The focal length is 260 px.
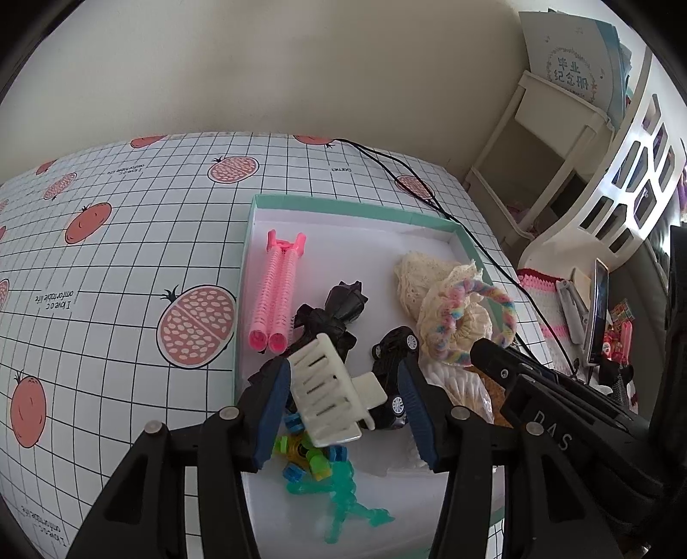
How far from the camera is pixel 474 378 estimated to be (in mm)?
167

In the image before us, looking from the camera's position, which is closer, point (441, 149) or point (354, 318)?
point (354, 318)

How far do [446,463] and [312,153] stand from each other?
388 millimetres

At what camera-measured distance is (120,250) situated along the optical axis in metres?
0.183

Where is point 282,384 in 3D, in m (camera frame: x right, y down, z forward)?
(-0.024, 0.035, 0.099)

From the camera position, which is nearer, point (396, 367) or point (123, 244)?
point (396, 367)

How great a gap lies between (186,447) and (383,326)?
0.554 feet

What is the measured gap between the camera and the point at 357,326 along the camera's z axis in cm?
20.3

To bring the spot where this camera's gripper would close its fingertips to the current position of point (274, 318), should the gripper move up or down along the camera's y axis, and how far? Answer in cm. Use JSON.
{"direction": "up", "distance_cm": 2.3}

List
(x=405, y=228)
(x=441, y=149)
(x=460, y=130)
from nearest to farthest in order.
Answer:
1. (x=405, y=228)
2. (x=460, y=130)
3. (x=441, y=149)

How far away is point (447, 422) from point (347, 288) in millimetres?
124

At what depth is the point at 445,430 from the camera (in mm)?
71

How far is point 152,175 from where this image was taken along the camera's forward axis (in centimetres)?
24.8

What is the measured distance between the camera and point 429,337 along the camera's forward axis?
0.180m

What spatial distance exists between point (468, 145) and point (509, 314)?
46.1cm

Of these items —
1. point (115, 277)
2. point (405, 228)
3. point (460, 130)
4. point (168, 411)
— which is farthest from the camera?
point (460, 130)

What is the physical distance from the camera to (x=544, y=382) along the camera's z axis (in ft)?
0.338

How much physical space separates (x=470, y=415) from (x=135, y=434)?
190mm

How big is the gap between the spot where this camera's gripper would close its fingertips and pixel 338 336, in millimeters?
36

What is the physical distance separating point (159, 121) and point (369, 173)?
0.403 meters

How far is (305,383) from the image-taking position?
0.125 meters

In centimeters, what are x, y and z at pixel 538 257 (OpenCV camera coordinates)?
(28.7, -5.7, 30.6)

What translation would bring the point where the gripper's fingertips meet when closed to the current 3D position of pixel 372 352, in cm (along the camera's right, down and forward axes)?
(2.2, 0.6, 5.8)

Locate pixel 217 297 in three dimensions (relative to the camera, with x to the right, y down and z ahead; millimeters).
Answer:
(-97, 1, 188)

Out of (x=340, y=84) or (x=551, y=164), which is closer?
(x=340, y=84)

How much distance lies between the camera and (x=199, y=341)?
0.166 metres

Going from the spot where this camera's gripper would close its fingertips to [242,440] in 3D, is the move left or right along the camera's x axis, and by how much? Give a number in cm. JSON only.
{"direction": "left", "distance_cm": 3.0}
